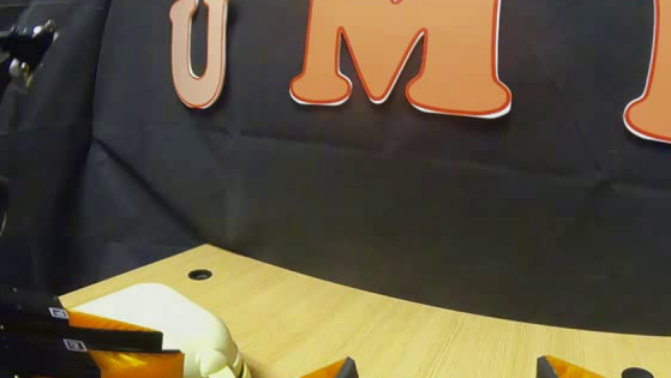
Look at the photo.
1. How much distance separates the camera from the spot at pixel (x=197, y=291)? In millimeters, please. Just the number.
714
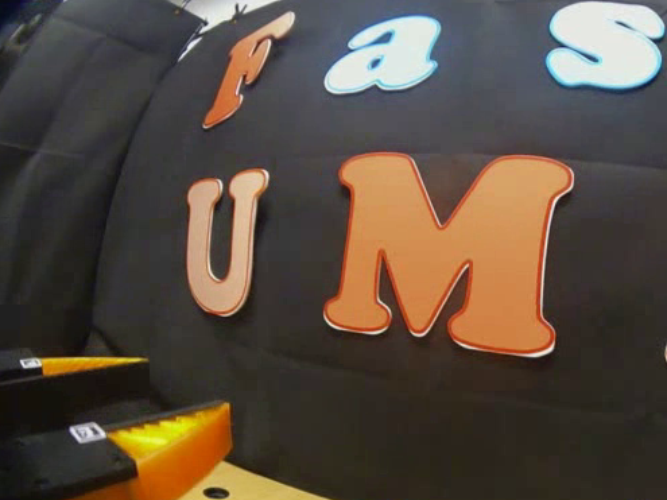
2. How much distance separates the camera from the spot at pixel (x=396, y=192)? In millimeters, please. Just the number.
651
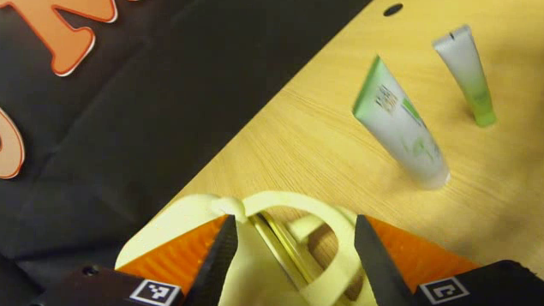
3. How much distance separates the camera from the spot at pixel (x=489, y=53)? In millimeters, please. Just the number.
274
